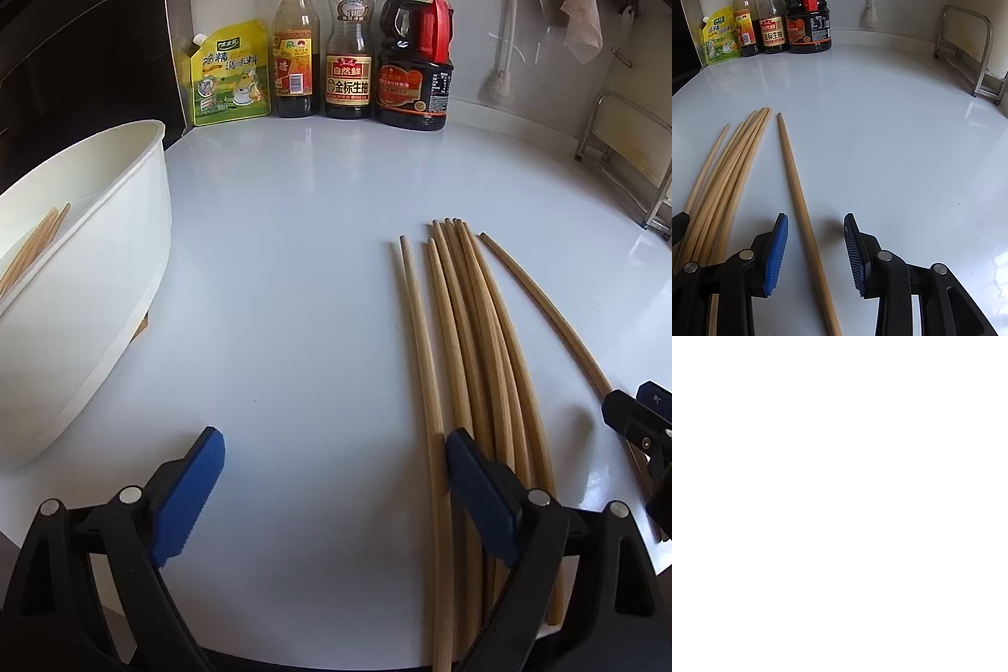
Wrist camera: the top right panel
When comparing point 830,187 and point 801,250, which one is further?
point 830,187

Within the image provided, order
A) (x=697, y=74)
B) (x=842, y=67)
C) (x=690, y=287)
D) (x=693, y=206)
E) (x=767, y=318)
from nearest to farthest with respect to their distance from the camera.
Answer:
(x=690, y=287) < (x=767, y=318) < (x=693, y=206) < (x=842, y=67) < (x=697, y=74)

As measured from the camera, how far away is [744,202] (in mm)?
138

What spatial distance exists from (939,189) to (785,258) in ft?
0.455

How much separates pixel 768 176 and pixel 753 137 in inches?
2.15

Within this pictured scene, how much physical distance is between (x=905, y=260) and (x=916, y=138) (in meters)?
0.127

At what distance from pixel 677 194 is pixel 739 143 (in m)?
0.089

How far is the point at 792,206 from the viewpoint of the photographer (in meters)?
0.138

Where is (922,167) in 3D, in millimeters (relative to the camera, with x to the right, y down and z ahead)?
(78, -1, 165)

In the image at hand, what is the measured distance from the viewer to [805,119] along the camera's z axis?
20.3 centimetres

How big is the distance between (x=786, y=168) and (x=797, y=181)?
0.019 metres

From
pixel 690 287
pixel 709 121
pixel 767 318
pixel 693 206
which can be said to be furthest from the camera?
pixel 709 121

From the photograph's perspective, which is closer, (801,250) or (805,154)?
(801,250)

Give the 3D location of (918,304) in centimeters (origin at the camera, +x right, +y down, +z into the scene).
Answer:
(5.7, 9.0, 9.4)

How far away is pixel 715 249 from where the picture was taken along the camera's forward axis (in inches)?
4.26

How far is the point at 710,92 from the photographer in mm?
270

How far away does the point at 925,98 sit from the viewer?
0.247m

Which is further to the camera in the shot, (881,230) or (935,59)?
(935,59)

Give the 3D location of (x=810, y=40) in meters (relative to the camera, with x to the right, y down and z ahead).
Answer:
(-0.054, -0.277, 0.337)

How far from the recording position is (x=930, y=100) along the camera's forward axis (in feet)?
0.801

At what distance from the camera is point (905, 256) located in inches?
4.58

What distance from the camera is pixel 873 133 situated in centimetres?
19.0

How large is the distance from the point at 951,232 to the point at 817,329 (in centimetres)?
12.1
